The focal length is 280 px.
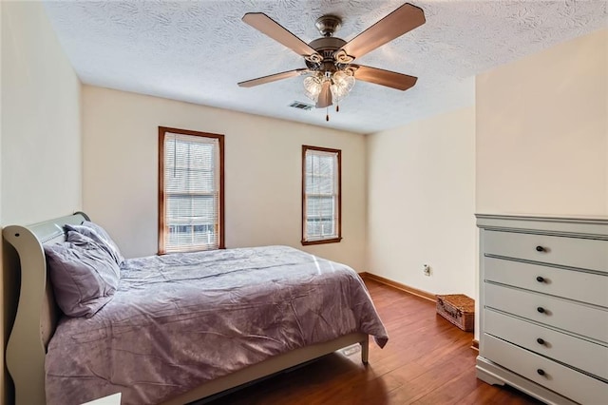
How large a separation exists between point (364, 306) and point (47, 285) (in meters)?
2.01

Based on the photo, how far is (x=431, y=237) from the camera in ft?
12.8

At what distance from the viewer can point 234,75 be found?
2629mm

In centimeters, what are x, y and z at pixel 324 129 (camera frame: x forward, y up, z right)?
(455, 117, 33)

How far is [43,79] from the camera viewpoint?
1.72 metres

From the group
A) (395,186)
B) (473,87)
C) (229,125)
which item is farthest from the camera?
(395,186)

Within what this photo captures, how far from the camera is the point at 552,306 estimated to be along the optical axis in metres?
1.80

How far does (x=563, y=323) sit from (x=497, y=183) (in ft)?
3.77

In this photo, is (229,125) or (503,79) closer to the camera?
(503,79)

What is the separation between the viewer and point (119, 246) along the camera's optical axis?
3074 mm

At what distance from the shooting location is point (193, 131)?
3.46 meters

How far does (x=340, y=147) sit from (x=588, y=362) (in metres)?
3.75

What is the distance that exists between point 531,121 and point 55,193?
11.7 feet

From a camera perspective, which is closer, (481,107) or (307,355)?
(307,355)

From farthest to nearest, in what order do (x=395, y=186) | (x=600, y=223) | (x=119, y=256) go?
1. (x=395, y=186)
2. (x=119, y=256)
3. (x=600, y=223)

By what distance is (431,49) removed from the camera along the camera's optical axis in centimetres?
216

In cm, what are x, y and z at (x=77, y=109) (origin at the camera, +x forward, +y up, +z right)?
(266, 87, -212)

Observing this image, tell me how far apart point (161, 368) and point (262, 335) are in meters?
0.60

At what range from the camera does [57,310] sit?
1.46 metres

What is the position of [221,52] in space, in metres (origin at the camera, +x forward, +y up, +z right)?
(2.22, 1.17, -0.64)

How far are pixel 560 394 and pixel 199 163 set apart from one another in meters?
3.79

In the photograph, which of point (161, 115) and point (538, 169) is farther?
point (161, 115)

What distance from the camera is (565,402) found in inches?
68.6
